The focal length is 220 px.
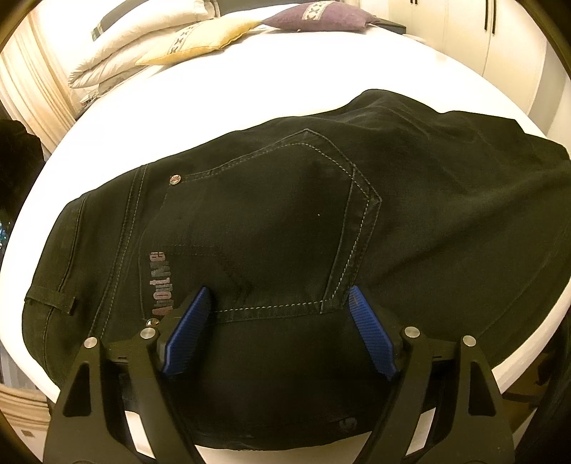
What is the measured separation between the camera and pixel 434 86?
25.1cm

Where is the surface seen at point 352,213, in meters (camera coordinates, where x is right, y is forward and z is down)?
(0.040, 0.123, -0.010)

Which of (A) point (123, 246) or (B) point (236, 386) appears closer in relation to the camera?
(B) point (236, 386)

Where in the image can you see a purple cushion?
(321, 18)

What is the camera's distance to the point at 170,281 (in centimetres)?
11.4

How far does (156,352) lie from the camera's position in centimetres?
6.2

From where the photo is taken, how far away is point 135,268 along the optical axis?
119 mm

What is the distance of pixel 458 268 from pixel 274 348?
0.392ft

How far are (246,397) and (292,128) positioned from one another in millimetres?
173

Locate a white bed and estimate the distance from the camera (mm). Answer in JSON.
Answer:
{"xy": [249, 89], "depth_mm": 295}

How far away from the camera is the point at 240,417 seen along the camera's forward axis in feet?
0.250

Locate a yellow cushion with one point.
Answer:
(200,36)

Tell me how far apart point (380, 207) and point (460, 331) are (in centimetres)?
9.2

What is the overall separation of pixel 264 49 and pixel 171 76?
297 millimetres

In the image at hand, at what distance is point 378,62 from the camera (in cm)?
31.3

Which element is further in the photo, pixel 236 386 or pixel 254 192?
pixel 254 192

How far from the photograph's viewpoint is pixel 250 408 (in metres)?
0.080

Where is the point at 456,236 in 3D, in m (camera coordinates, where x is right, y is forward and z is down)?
(0.115, 0.113, 0.003)

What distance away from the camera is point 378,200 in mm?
125

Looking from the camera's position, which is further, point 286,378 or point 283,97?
point 283,97
